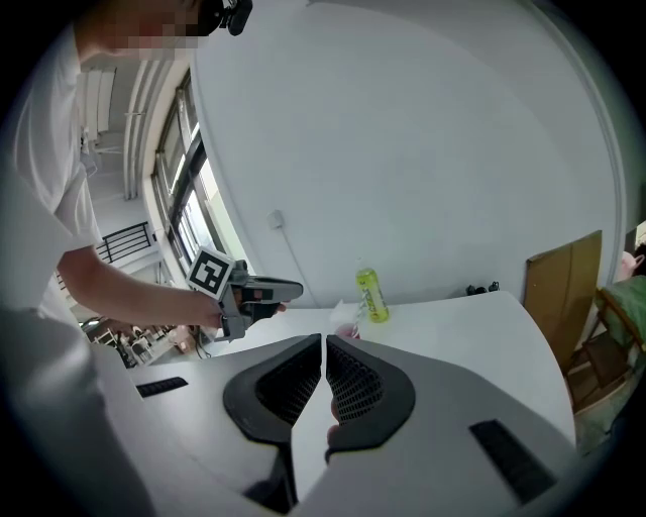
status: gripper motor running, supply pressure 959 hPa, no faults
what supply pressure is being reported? 959 hPa
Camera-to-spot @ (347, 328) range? The spot @ (347, 328) appears at a camera distance of 40.9 cm.
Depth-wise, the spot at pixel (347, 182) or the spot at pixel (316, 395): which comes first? In this photo, of the spot at pixel (347, 182) and the spot at pixel (316, 395), the one closer to the camera is the spot at pixel (316, 395).
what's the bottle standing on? a white table by a plain wall
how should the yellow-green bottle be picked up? grip it gently around the middle, keeping it upright
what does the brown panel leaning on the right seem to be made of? it looks like it's made of cardboard.
